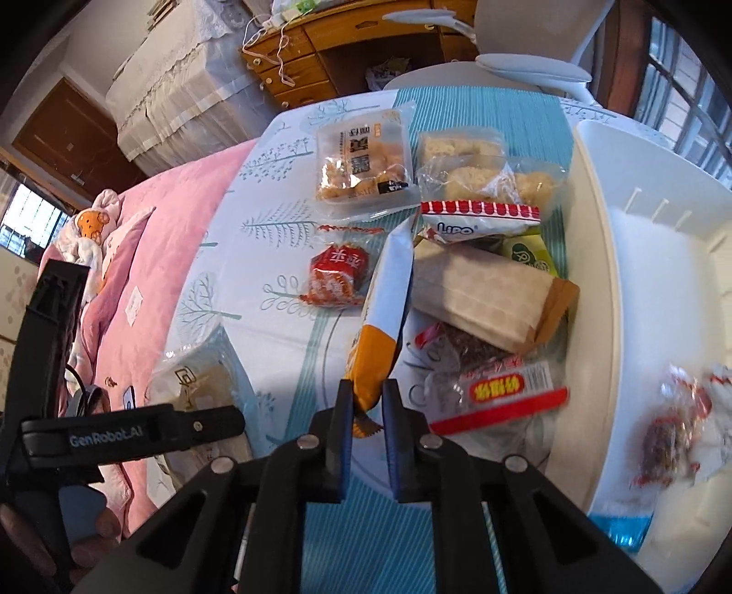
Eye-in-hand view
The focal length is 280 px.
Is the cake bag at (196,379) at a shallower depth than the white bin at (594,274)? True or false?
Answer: False
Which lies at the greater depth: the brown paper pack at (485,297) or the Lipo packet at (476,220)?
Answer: brown paper pack
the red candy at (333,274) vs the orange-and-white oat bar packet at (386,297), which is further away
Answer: red candy
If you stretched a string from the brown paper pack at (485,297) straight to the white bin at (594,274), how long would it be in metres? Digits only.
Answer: 0.072
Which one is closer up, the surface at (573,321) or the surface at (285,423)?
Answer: surface at (573,321)
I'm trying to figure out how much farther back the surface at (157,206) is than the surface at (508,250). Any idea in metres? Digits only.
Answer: 0.555
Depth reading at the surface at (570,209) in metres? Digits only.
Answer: 0.159
